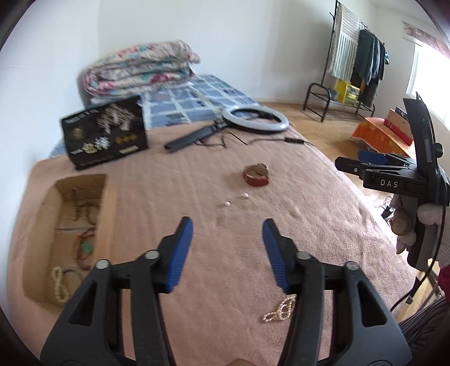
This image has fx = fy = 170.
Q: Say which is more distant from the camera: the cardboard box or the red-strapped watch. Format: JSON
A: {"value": "red-strapped watch"}
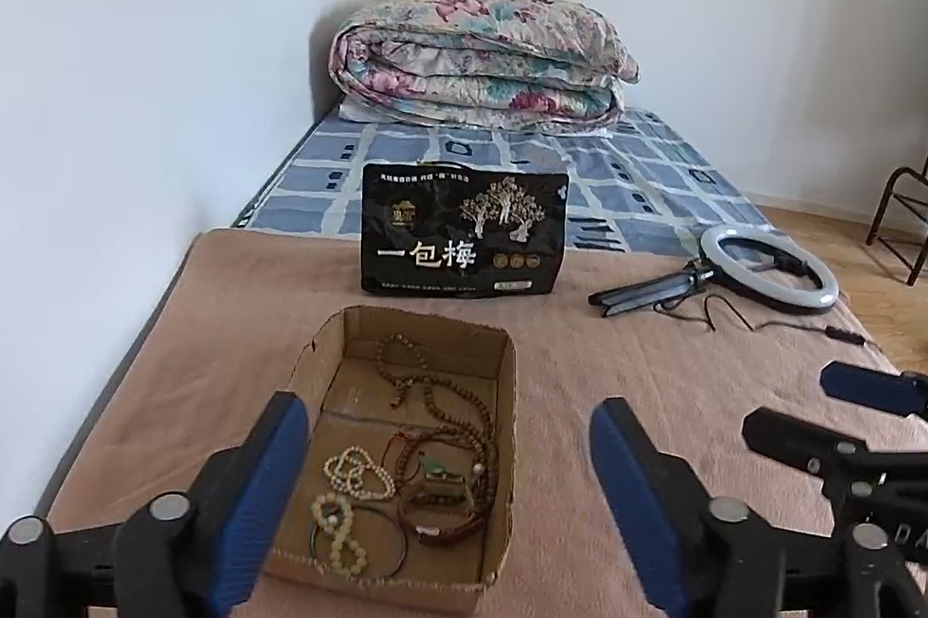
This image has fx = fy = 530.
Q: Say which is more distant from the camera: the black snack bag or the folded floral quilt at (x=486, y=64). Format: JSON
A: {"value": "folded floral quilt"}
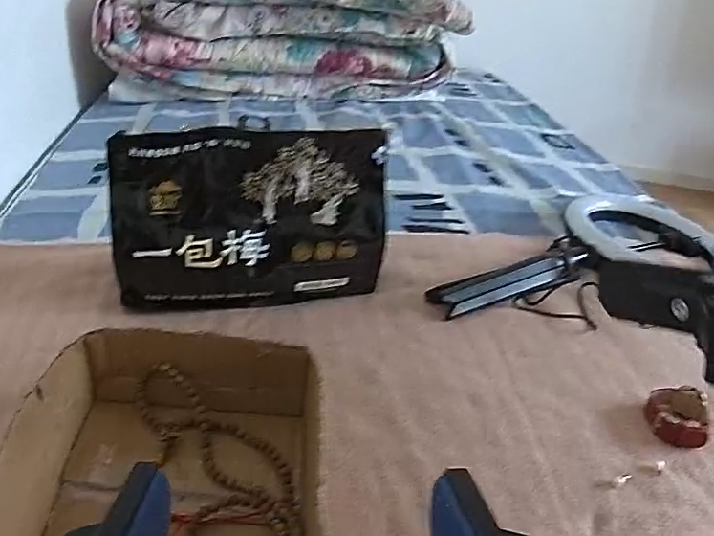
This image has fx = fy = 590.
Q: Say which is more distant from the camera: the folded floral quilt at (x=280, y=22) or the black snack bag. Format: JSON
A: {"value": "folded floral quilt"}
